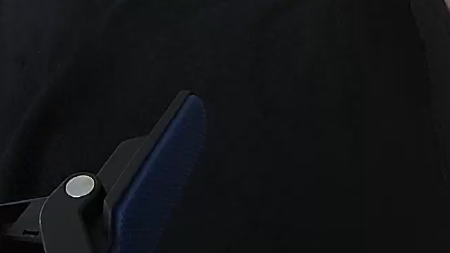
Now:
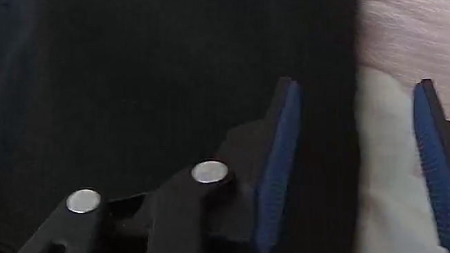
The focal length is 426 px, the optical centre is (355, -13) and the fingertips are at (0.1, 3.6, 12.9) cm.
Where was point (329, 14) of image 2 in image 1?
[437, 133]
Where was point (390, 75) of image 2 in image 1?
out of view
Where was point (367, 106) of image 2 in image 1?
out of view
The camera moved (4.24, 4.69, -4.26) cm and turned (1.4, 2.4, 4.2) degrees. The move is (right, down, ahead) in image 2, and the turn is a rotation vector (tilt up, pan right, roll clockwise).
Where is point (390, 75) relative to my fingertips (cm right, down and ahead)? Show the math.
Same point in image 1: out of view, so can't triangulate
Depth: about 17.9 cm
Right of the camera = (x - centre x) * depth / focal length = (390 - 355) * 17.9 / 426 = 1.5 cm
Down from the camera = (y - centre y) * depth / focal length = (75 - (-13)) * 17.9 / 426 = 3.7 cm
From the fingertips = (right, down, depth) - fingertips = (1.5, 3.7, 17.9) - (0.1, 3.6, 12.9) = (1.4, 0.1, 5.0) cm
Between the fingers? no
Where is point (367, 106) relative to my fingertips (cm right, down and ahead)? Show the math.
Same point in image 1: out of view, so can't triangulate
Depth: about 16.9 cm
Right of the camera: about 0.5 cm
Down from the camera: about 4.9 cm
From the fingertips = (right, down, depth) - fingertips = (0.5, 4.9, 16.9) - (0.1, 3.6, 12.9) = (0.4, 1.3, 4.0) cm
Between the fingers? no
